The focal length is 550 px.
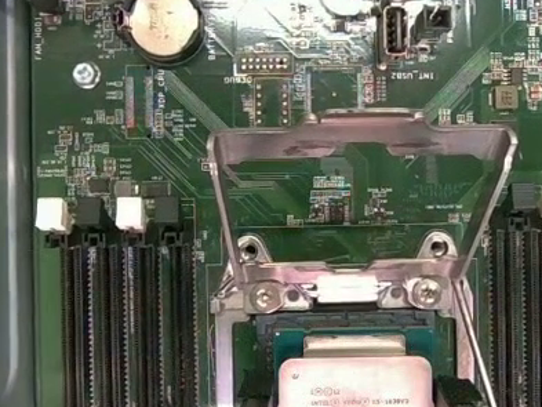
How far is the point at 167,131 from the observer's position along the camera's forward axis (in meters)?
0.165

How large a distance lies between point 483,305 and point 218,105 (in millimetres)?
99

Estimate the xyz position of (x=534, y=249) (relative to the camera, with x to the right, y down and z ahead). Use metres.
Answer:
(0.078, 0.014, 0.156)

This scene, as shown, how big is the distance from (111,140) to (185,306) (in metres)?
0.054

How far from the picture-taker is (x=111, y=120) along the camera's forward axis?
0.545 feet

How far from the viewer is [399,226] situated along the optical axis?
162 mm

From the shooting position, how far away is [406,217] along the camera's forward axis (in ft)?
0.531

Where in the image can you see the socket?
(244,346)

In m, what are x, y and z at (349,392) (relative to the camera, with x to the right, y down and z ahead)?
(0.022, 0.053, 0.152)

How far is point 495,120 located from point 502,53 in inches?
0.82

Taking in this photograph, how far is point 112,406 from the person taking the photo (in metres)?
0.166

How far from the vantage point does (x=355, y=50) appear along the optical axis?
6.37 inches

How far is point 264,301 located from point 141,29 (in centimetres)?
8.6

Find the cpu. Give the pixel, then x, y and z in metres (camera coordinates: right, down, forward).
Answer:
[353, 402], at (0.023, 0.055, 0.152)

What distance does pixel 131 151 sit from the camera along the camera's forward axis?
0.545 feet

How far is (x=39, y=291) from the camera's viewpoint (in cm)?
16.6
